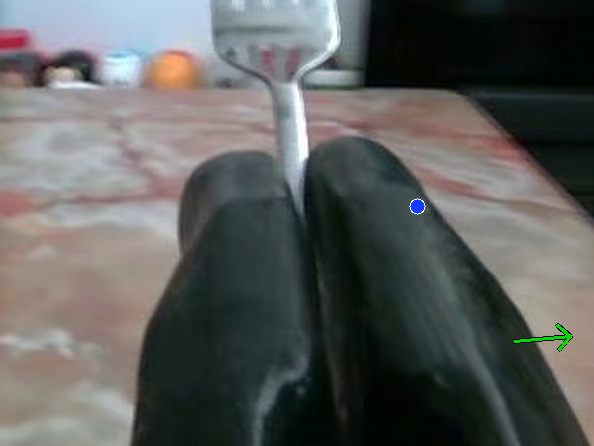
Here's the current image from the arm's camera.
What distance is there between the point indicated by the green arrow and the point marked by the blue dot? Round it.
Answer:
Looks like 12 inches.
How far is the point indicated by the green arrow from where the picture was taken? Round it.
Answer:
Approximately 14 inches.
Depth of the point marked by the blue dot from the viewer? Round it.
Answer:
Estimated at 3 inches.
